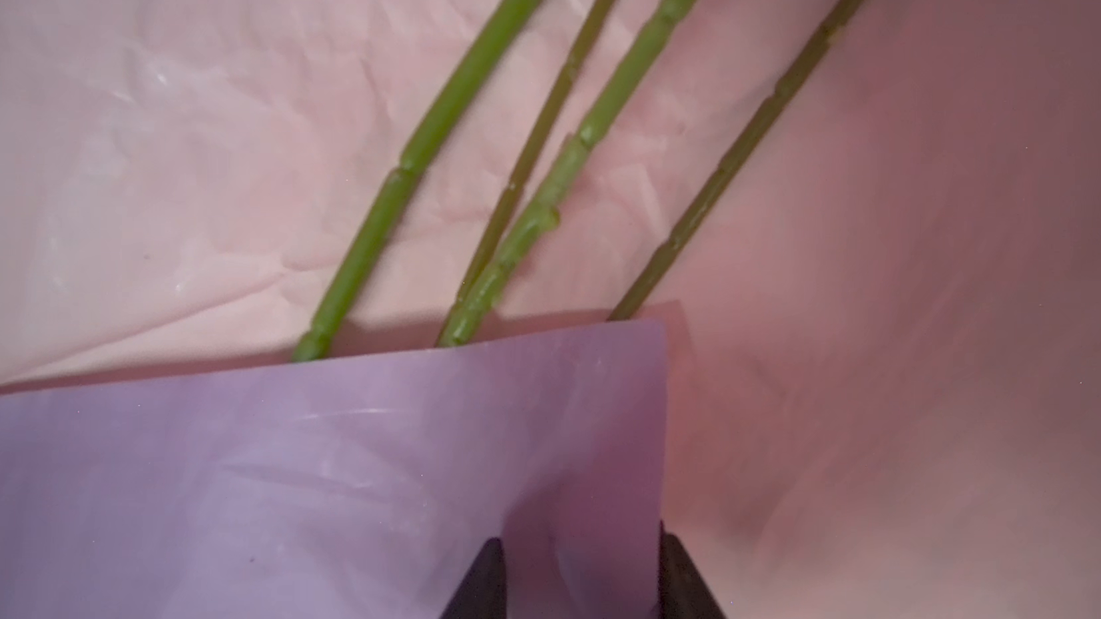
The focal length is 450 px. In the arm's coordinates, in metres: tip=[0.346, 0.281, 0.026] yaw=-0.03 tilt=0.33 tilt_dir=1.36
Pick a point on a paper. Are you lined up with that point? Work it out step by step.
Paper: at (215, 542)
Where the gripper would land: (574, 565)
Error right in the picture ≈ -0.075 m
Error up in the picture ≈ 0.005 m
Picture right, in the arm's axes = (cos(yaw), sin(yaw)) = (cos(-0.03), sin(-0.03)) = (1.000, -0.030)
Picture up, in the arm's axes = (-sin(yaw), cos(yaw)) = (0.030, 1.000)
Move = error right × picture right + error up × picture up = -0.075 × (1.000, -0.030) + 0.005 × (0.030, 1.000) = (-0.075, 0.007) m
New position = tip + move = (0.346, 0.281) + (-0.075, 0.007) = (0.271, 0.288) m
Length of the move = √((-0.075)² + 0.007²) = 0.075 m
Lined up (within 0.02 m)? 0.075 ≥ 0.02, so no
